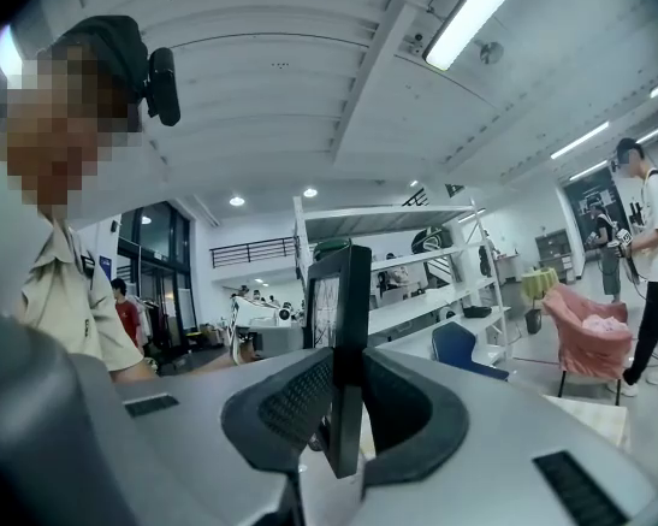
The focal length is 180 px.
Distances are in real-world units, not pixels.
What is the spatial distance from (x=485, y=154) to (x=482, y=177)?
0.878 meters

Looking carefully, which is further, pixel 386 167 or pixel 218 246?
pixel 218 246

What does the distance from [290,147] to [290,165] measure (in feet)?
0.677

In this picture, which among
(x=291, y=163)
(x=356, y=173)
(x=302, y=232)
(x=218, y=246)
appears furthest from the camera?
(x=218, y=246)

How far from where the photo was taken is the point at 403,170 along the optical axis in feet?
7.567

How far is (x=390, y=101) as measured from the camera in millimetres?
1360

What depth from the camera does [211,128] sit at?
1.329 meters

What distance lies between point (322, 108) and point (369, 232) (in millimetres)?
1372

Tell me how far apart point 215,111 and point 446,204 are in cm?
307.1

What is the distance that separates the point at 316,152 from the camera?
2007mm

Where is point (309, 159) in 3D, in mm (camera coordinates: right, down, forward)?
(-248, -1227, 1989)

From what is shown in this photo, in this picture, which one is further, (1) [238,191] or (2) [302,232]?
(1) [238,191]

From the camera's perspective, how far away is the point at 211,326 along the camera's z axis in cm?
547.4

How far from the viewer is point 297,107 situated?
1354 mm

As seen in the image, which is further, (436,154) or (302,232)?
(436,154)

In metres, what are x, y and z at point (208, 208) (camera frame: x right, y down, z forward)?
(-4.513, -1.974, 6.067)

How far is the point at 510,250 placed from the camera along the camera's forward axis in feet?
12.530

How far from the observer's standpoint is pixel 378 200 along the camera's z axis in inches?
262.64

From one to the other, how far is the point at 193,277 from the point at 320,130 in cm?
651.0

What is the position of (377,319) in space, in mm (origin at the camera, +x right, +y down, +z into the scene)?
(377, 453, 1373)

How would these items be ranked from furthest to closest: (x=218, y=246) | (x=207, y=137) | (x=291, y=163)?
(x=218, y=246)
(x=291, y=163)
(x=207, y=137)

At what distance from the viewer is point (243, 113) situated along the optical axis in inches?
50.74

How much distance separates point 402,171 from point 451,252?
1.486 metres
